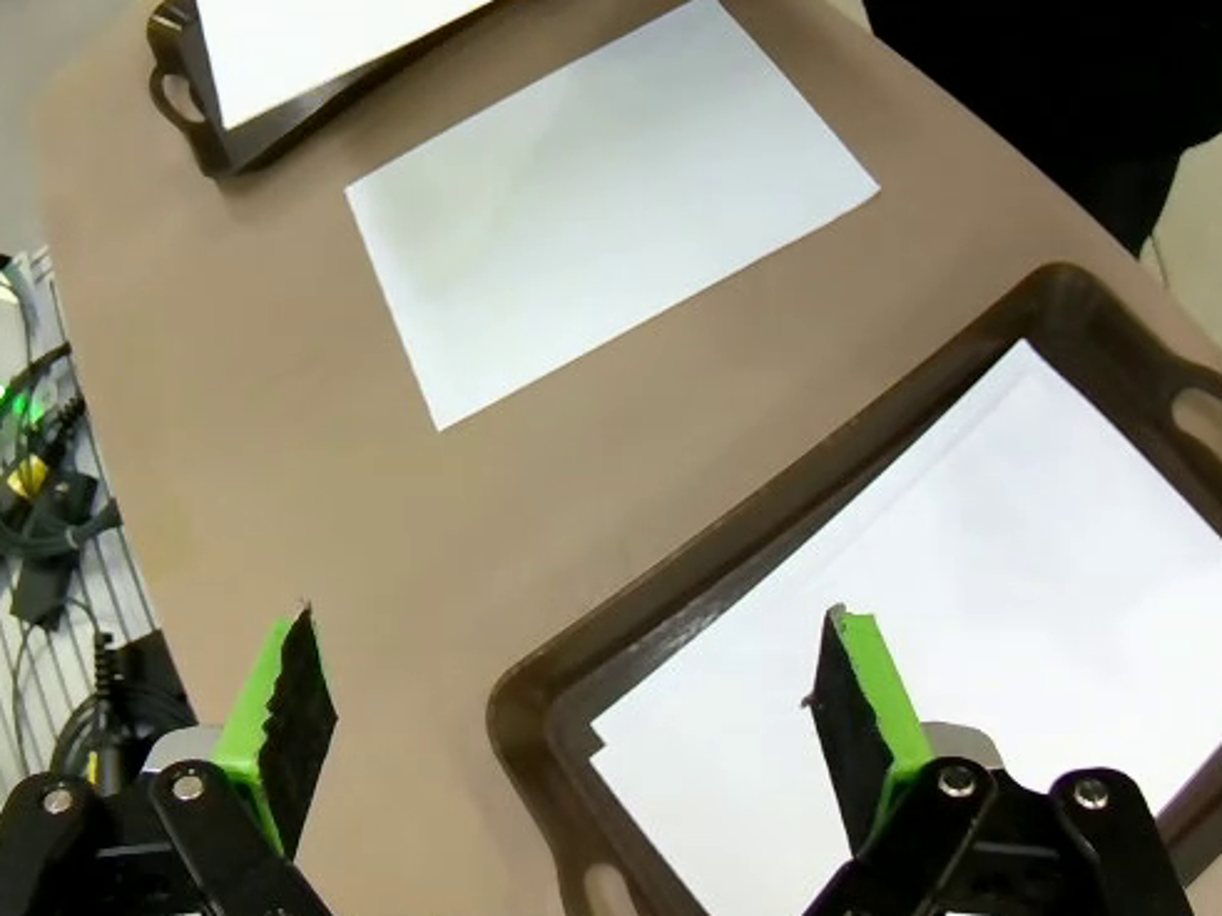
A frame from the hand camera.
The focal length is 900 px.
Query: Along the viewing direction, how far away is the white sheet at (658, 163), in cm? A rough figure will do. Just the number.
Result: 55
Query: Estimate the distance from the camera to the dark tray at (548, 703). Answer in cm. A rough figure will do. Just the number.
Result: 42
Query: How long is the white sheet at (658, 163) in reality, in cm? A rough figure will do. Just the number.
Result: 29
